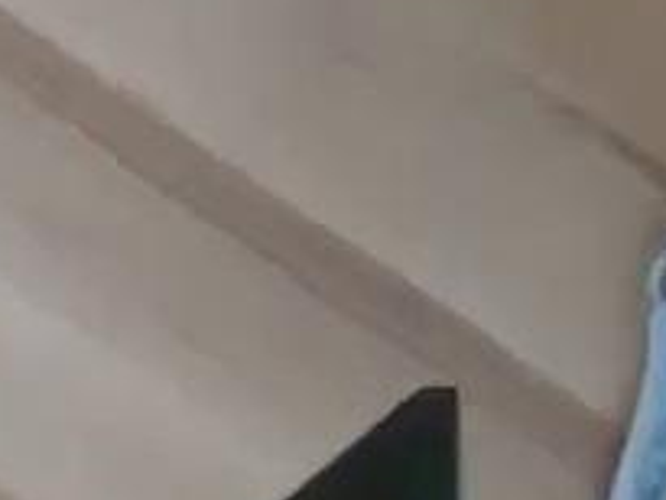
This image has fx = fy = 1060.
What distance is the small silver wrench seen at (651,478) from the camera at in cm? 17.9 centimetres
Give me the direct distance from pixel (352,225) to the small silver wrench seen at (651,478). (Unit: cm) 6.9 centimetres
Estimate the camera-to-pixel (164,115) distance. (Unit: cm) 17.8 centimetres
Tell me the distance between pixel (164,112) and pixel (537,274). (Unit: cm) 6.7 centimetres
